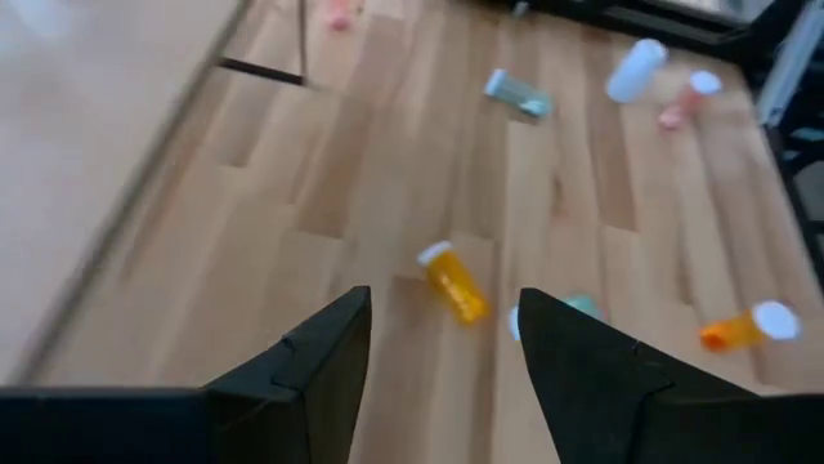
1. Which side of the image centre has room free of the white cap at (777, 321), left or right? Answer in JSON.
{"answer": "left"}
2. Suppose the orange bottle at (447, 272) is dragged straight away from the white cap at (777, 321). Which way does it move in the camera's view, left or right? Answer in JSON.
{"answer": "left"}
